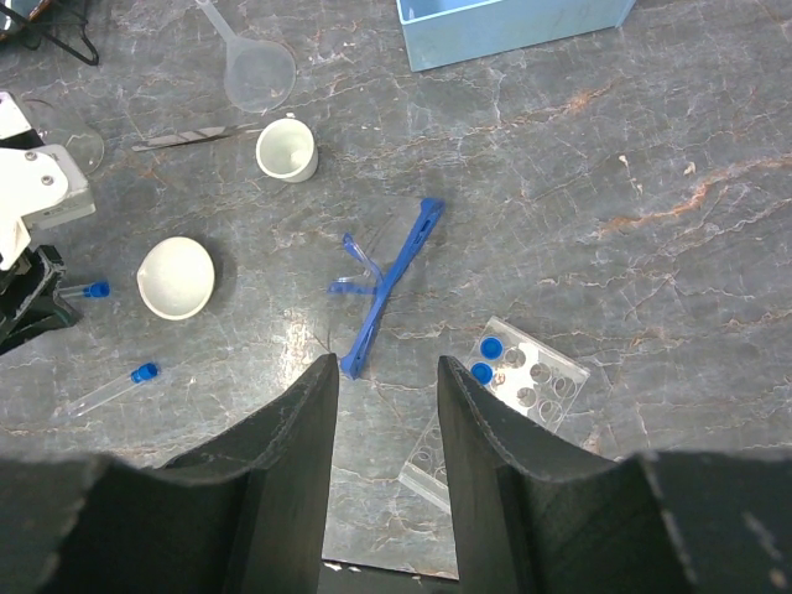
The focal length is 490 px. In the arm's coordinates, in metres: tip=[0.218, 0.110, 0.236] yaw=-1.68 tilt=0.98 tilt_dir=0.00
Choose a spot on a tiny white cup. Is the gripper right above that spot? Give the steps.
Tiny white cup: at (287, 155)
Going straight down, the gripper lands at: (436, 355)
Offset right in the picture ≈ -0.112 m
Offset up in the picture ≈ 0.157 m
Picture right, in the arm's axes = (cos(yaw), sin(yaw)) = (cos(-1.68), sin(-1.68)) = (-0.109, -0.994)
Picture up, in the arm's axes = (-sin(yaw), cos(yaw)) = (0.994, -0.109)
Move = offset right × picture right + offset up × picture up = -0.112 × (-0.109, -0.994) + 0.157 × (0.994, -0.109) = (0.168, 0.094) m
New position = tip + move = (0.218, 0.110) + (0.168, 0.094) = (0.386, 0.204) m
Length of the move = √(0.168² + 0.094²) = 0.193 m
Lined up (within 0.02 m)? 0.193 ≥ 0.02, so no
